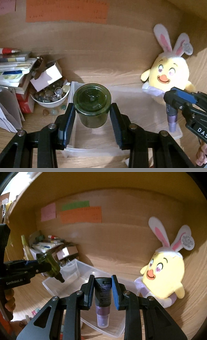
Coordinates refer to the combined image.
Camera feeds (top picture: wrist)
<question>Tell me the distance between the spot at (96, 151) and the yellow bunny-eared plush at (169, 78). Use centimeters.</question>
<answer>approx. 29.1 cm</answer>
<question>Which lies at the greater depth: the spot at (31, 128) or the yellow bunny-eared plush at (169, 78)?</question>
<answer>the yellow bunny-eared plush at (169, 78)</answer>
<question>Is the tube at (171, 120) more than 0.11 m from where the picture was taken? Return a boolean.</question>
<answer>true</answer>
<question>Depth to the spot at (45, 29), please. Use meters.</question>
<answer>approx. 0.207 m</answer>
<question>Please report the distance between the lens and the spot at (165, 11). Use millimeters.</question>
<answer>approx. 261 mm</answer>
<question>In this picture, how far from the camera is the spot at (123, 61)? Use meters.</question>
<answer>approx. 0.350 m</answer>
